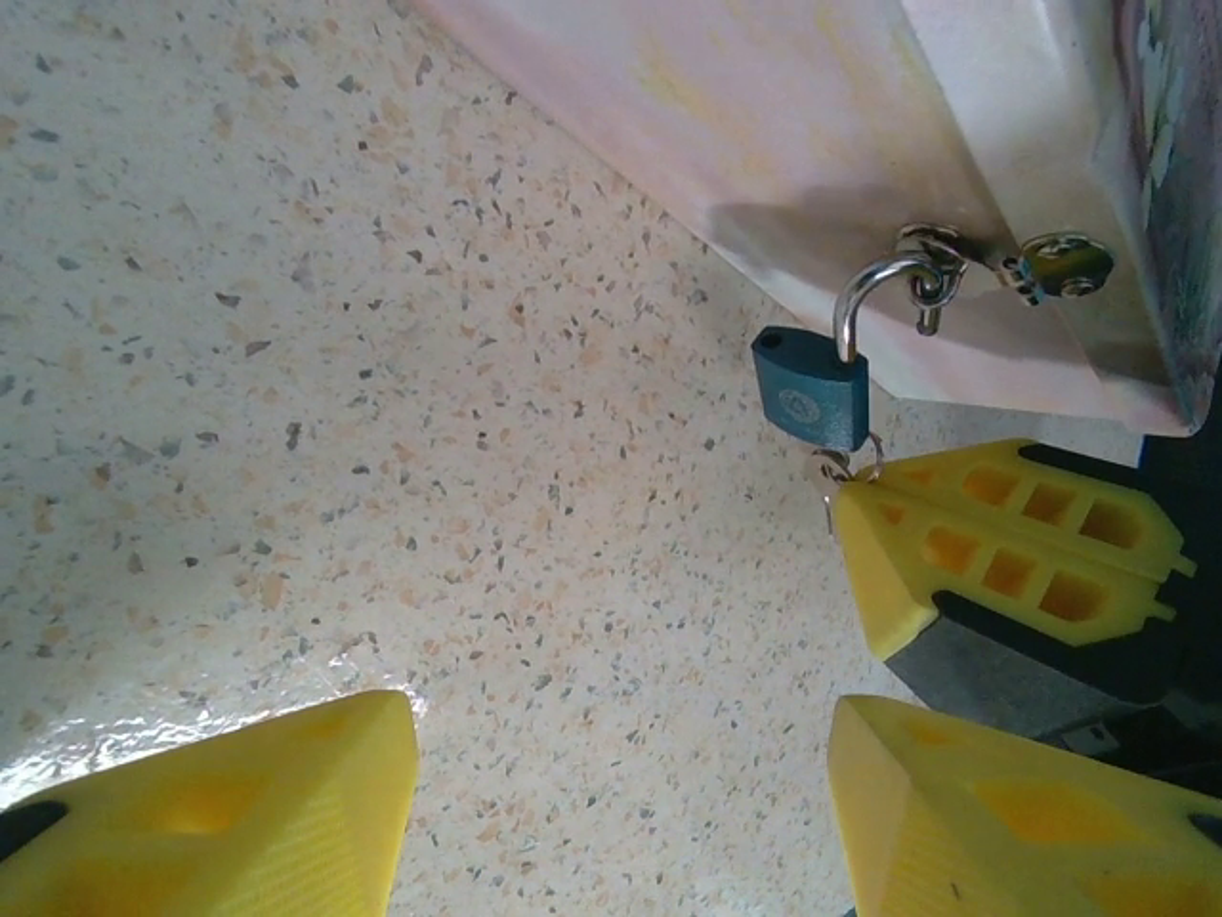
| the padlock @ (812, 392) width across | 2.4 centimetres |
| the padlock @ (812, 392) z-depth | 15.7 centimetres |
